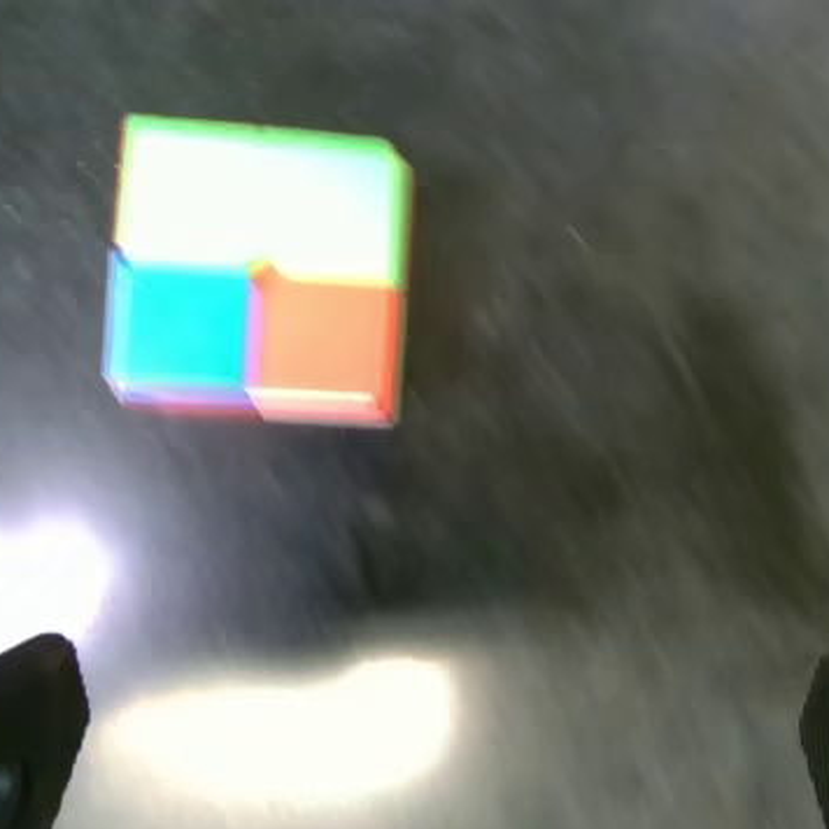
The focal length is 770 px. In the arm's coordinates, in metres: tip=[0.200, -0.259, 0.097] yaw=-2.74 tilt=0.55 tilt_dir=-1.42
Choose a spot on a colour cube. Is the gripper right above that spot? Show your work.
Colour cube: at (259, 231)
Spot straight below the gripper: (394, 560)
Error right in the picture ≈ -0.030 m
Error up in the picture ≈ 0.067 m
Picture right, in the arm's axes = (cos(yaw), sin(yaw)) = (cos(-2.74), sin(-2.74)) = (-0.920, -0.391)
Picture up, in the arm's axes = (-sin(yaw), cos(yaw)) = (0.391, -0.920)
Move = error right × picture right + error up × picture up = -0.030 × (-0.920, -0.391) + 0.067 × (0.391, -0.920) = (0.054, -0.050) m
Goal = tip + move = (0.200, -0.259) + (0.054, -0.050) = (0.254, -0.309) m
Distance to move = √(0.054² + (-0.050)²) = 0.074 m
Lined up (within 0.02 m)? 0.074 ≥ 0.02, so no
